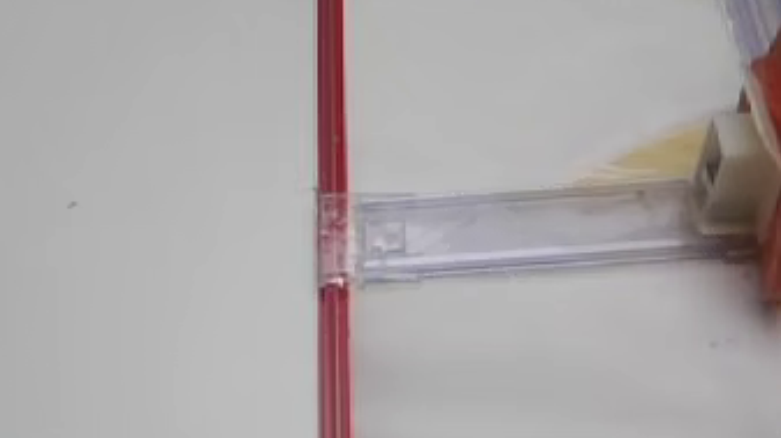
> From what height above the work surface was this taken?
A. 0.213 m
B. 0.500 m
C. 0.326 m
C.
